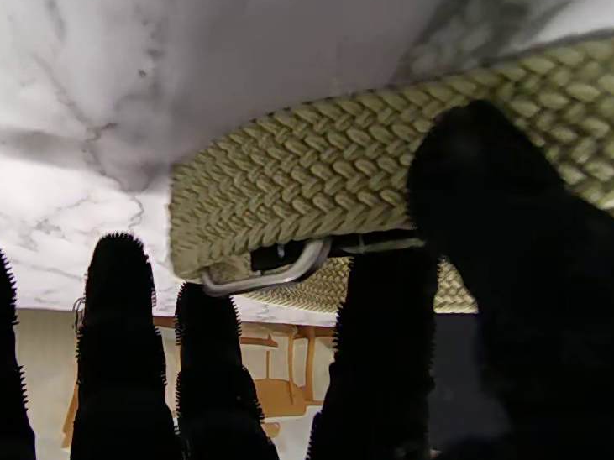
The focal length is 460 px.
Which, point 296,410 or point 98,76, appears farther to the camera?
point 296,410

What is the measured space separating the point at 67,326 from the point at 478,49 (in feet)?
1.776

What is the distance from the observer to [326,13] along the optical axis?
0.082 meters

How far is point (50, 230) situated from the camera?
190 mm

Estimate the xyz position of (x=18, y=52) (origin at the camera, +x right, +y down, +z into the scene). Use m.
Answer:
(-0.057, -0.035, 0.081)

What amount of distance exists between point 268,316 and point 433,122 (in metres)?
0.494

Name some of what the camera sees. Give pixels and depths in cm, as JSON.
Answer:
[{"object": "belt", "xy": [370, 159], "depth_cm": 9.8}]

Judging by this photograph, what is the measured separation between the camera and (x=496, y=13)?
87mm

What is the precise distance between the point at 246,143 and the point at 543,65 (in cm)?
6.3

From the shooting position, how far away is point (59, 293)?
13.96 inches

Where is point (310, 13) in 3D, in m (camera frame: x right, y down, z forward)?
(0.000, -0.039, 0.082)

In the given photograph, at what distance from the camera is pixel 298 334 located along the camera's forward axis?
2.671ft

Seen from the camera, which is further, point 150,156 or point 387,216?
point 150,156

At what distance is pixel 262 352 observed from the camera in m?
0.740

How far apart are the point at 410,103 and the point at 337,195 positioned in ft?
0.079

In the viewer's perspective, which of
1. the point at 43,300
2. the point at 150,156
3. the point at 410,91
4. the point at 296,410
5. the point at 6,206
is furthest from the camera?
the point at 296,410

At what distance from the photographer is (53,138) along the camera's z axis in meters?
0.114

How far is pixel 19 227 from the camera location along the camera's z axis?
0.607 ft
